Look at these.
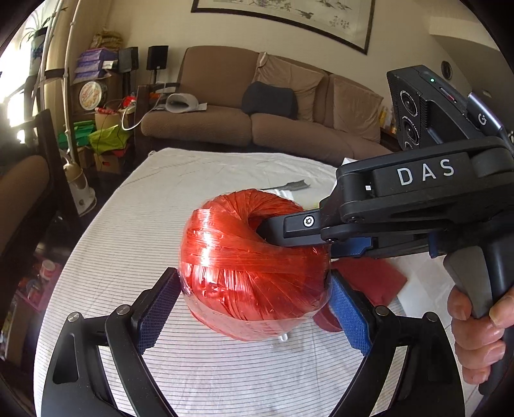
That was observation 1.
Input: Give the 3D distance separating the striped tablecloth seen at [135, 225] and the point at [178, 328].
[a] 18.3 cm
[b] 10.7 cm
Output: a
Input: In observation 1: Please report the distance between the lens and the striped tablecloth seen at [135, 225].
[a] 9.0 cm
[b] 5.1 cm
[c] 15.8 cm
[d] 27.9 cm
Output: d
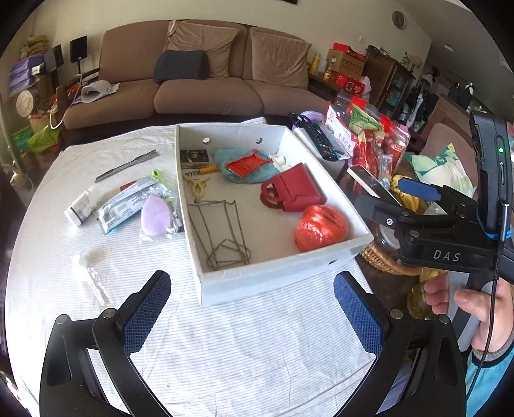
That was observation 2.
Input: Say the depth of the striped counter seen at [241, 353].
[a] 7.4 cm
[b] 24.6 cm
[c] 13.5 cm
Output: b
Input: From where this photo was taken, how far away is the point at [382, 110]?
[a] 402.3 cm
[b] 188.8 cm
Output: b
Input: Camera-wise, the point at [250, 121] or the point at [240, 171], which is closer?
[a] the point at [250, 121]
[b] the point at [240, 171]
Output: b
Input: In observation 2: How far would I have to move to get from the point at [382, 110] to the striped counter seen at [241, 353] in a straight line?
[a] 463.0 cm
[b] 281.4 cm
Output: b
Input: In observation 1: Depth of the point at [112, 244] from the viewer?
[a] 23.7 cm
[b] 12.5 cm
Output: a
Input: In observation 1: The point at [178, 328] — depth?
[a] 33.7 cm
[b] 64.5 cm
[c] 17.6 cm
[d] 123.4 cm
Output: c
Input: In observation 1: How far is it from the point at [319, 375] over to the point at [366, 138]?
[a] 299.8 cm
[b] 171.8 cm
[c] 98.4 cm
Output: b
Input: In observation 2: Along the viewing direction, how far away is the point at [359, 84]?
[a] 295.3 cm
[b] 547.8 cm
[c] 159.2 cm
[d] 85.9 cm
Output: c
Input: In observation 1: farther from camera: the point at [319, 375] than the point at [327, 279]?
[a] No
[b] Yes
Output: b
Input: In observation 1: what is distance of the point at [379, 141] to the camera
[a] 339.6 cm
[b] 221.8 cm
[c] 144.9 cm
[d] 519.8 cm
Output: c
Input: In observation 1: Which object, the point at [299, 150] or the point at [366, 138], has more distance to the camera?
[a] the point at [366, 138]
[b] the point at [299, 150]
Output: a
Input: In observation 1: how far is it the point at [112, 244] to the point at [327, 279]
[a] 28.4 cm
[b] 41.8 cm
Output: a
